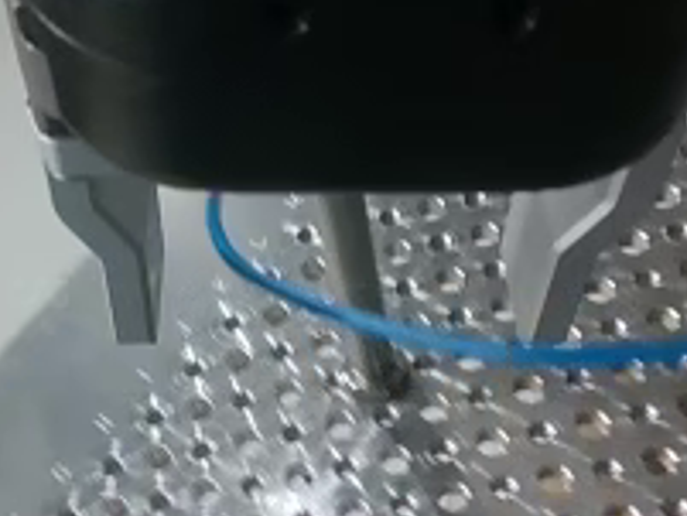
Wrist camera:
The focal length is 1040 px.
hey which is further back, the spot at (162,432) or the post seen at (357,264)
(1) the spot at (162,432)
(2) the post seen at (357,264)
(1)
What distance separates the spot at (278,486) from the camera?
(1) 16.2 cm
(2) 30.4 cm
(2)
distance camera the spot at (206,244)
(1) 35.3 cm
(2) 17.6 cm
(1)
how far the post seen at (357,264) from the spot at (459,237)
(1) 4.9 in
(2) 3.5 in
(2)
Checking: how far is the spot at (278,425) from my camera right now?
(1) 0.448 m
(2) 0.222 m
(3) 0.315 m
(3)
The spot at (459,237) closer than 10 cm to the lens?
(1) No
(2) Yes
(1)
